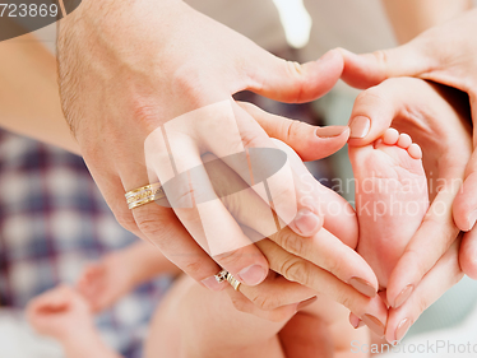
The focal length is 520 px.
**Question:** how long is the gold ring at pixel <144, 195> actually, not in the image
Tell me briefly.
**Answer:** 0.019 m.

